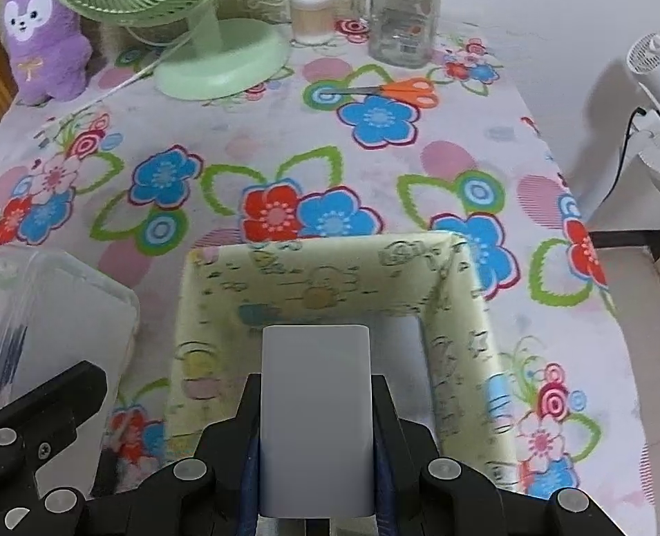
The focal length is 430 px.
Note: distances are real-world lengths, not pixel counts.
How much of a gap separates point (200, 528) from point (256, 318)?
214 mm

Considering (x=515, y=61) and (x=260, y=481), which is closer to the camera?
(x=260, y=481)

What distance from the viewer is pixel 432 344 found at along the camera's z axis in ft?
0.83

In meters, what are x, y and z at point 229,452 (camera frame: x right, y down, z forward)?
(-0.021, 0.039, 0.082)

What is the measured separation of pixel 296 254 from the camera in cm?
22.5

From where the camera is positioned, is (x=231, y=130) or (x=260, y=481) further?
(x=231, y=130)

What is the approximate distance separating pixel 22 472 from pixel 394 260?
0.20 m

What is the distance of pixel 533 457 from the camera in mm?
250

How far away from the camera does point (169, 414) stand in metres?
0.18

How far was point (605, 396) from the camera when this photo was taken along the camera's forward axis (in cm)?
26.8

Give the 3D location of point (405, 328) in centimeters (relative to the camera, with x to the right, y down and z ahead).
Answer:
(5.2, 4.2, 29.1)

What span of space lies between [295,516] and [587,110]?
0.88 meters

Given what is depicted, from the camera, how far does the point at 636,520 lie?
0.21 m

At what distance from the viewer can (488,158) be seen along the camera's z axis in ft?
1.27

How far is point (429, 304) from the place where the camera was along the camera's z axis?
0.26 m

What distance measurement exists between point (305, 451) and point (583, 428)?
10.59 inches

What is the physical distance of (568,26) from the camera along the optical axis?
1.768ft

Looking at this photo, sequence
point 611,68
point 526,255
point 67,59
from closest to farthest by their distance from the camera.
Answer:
point 526,255, point 67,59, point 611,68

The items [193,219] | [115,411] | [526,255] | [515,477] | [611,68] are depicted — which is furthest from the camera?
[611,68]

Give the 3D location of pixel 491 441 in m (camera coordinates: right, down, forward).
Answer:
(0.075, 0.078, 0.173)

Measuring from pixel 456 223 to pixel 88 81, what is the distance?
52.8 cm

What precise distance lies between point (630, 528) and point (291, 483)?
12.02 inches

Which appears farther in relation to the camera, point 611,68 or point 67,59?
point 611,68
